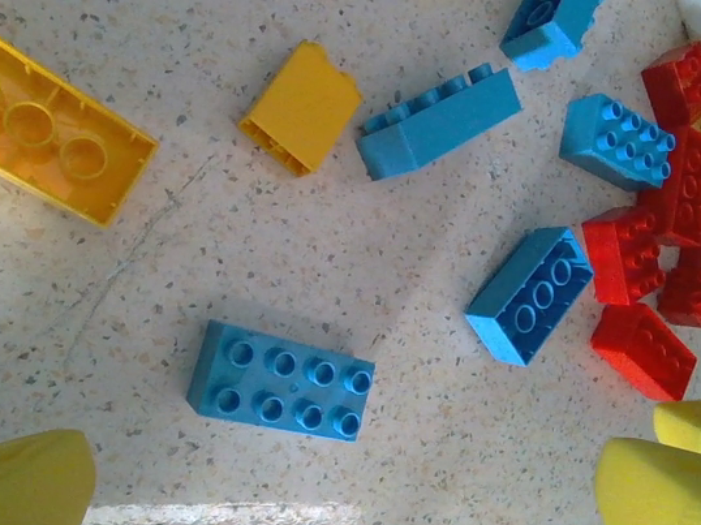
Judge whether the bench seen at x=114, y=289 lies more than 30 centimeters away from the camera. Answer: no
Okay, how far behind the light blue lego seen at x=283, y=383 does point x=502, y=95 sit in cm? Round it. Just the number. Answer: 3
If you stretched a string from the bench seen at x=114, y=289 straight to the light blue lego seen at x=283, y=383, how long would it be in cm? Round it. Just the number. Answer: 7
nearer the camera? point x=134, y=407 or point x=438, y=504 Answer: point x=134, y=407
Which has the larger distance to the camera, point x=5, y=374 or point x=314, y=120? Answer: point x=314, y=120
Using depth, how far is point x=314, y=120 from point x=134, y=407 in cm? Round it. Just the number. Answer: 12
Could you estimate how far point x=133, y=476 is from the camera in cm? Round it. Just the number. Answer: 17
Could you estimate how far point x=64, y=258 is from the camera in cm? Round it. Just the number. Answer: 16
